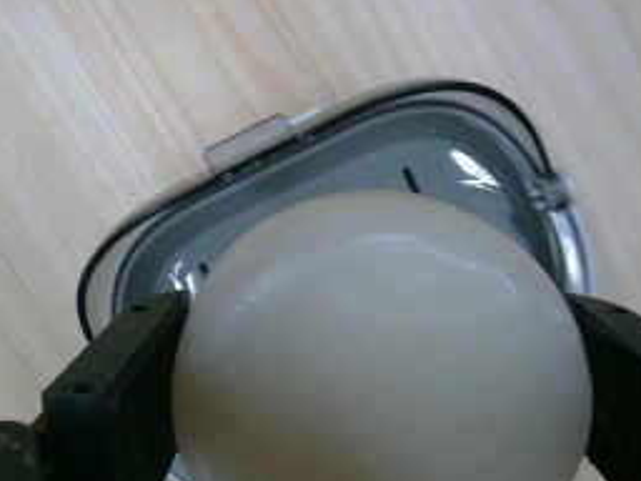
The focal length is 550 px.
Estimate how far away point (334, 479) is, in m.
0.080
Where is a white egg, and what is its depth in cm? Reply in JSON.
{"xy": [381, 382], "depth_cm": 7.7}
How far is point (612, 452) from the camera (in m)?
0.082
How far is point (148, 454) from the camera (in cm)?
7.7
